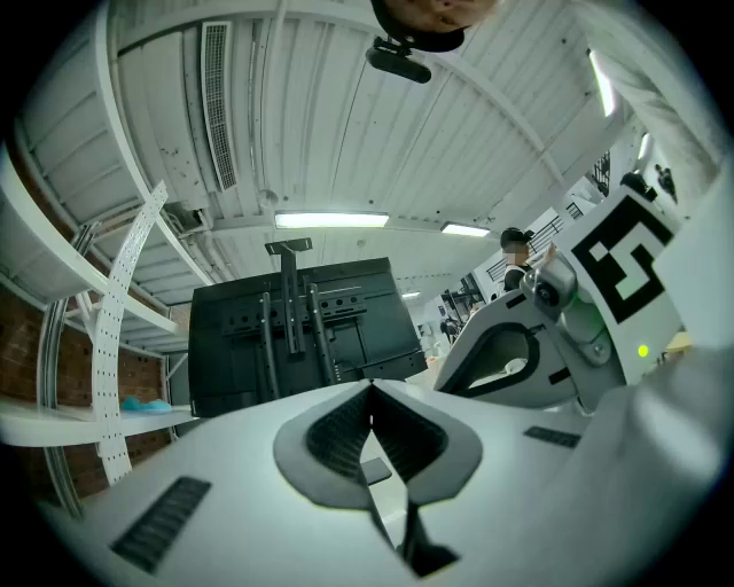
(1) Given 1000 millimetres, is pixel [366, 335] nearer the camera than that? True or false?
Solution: true
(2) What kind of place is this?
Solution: An indoor workshop or warehouse-like space
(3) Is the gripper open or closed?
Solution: It looks mostly closed, with the fingertips close together
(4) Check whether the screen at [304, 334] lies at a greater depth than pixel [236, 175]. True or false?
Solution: false
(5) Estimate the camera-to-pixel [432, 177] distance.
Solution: approximately 1743 millimetres
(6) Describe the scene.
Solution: A fisheye view looks up past pale gripper fingers toward a white corrugated ceiling with bright strip lights. The back of a large black screen on a mount stands in the middle, with white shelving and a brick wall on the left. On the right are another pale gripper-like device, a black-and-white square marker and people in the background.
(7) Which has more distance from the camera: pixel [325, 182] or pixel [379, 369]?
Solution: pixel [325, 182]
